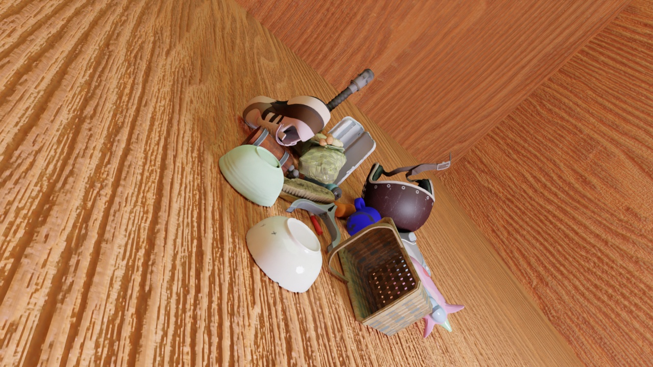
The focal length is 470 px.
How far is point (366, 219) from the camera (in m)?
1.23
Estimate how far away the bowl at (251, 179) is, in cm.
99.6
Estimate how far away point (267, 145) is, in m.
1.09
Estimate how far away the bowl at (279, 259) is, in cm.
84.9
